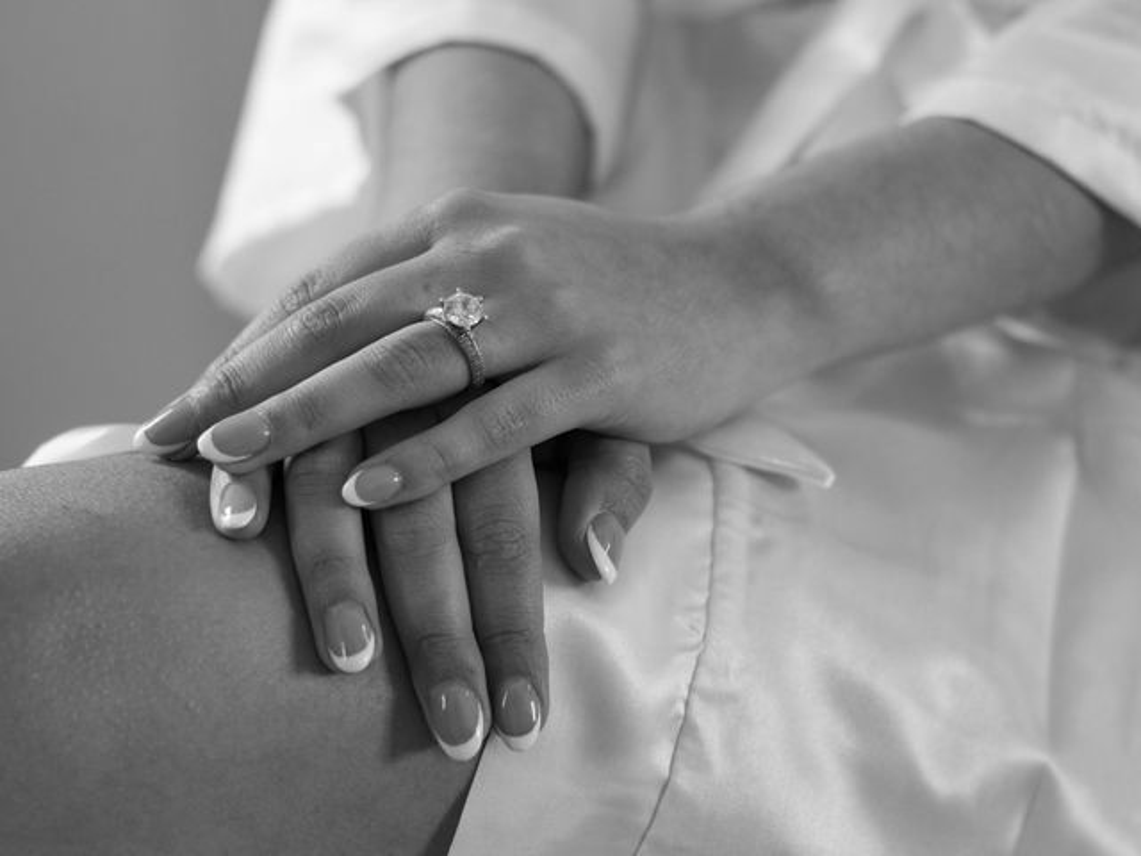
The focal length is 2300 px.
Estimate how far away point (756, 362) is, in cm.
62.9
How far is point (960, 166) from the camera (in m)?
0.673
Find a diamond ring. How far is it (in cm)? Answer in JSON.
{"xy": [462, 327], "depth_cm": 57.7}
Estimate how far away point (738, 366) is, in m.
0.624
